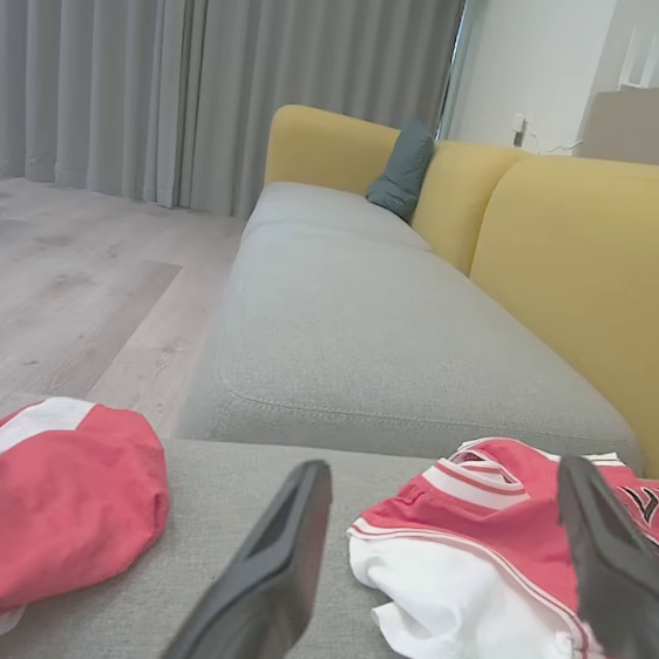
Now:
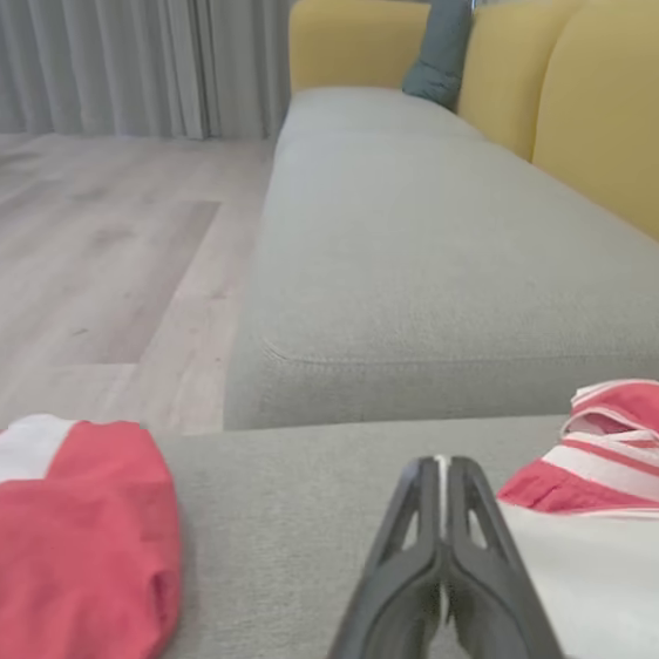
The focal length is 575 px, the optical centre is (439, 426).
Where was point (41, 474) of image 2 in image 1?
[75, 430]
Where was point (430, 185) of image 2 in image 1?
[377, 282]
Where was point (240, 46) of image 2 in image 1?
[223, 133]
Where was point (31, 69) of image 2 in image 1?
[15, 117]
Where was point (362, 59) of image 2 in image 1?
[334, 164]
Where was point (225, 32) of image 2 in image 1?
[210, 118]
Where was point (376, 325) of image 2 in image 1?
[317, 381]
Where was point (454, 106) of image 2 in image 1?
[409, 218]
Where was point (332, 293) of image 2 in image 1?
[284, 353]
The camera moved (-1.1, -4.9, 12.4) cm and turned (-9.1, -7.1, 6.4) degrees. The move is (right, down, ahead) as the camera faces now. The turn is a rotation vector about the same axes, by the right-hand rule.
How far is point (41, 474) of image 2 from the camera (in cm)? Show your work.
In image 1: (75, 430)
Lens distortion: small
Without the rotation = (75, 430) rotated by (9.1, 7.1, -6.4) degrees = (164, 375)
Parallax in x = 164 - 41 = 123 px
Pixels from centre = 164 - 439 = -275 px
Depth = (focal length × move right - pixels from centre × move ahead) / parallax = (575 × (-1.1) - (-275) × 12.4) / 123 = (-632.5 - (-3410)) / 123 = 2777.5 / 123 = 22.6 cm
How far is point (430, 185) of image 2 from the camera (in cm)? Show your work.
In image 1: (377, 282)
Lens distortion: small
Without the rotation = (377, 282) rotated by (9.1, 7.1, -6.4) degrees = (425, 186)
Parallax in x = 425 - 430 = -5 px, too small to triangulate
Depth by eye ≈ 86.4 cm
